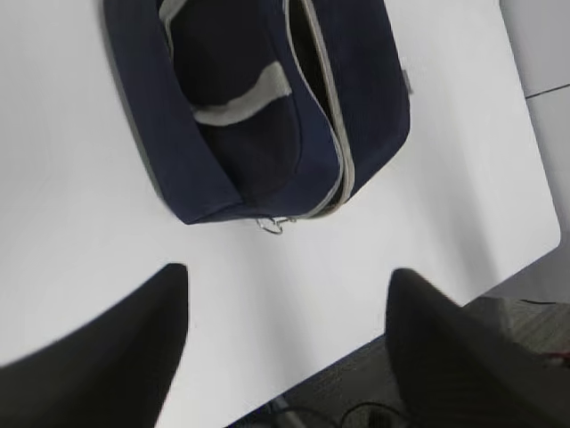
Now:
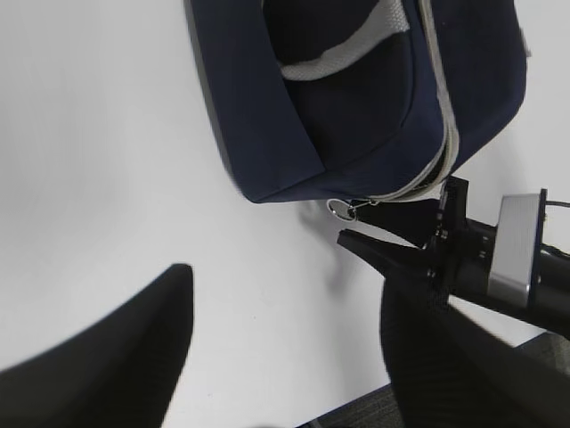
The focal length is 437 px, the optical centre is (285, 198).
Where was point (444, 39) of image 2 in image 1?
[337, 78]
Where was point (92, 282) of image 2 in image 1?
[37, 313]
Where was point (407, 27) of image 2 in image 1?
[290, 91]
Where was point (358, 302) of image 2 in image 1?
[294, 297]
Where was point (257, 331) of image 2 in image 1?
[201, 336]
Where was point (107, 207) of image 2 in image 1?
[44, 242]
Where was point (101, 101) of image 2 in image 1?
[27, 140]
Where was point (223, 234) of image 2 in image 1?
[162, 252]
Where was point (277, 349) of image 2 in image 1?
[221, 350]
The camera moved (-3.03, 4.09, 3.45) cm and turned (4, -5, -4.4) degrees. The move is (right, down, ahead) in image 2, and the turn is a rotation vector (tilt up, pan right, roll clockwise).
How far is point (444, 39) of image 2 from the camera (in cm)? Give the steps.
In image 1: (337, 78)
Lens distortion: small
Without the rotation = (337, 78) rotated by (-4, 5, 4.4) degrees = (383, 114)
Parallax in y = 114 − 39 = 75 px
Pixels from centre = 114 − 198 = -84 px
Depth = (focal length × move down − pixels from centre × move ahead) / parallax = (437 × 4.09 − (-84) × 3.45) / 75 = (1787.33 − (-289.8)) / 75 = 2077.13 / 75 = 27.7 cm
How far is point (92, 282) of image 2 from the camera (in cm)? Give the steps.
In image 1: (37, 313)
Lens distortion: small
Without the rotation = (37, 313) rotated by (-4, 5, 4.4) degrees = (72, 323)
Parallax in y = 323 − 282 = 41 px
Pixels from centre = 323 − 198 = 125 px
Depth = (focal length × move down − pixels from centre × move ahead) / parallax = (437 × 4.09 − 125 × 3.45) / 41 = (1787.33 − 431.25) / 41 = 1356.08 / 41 = 33.1 cm
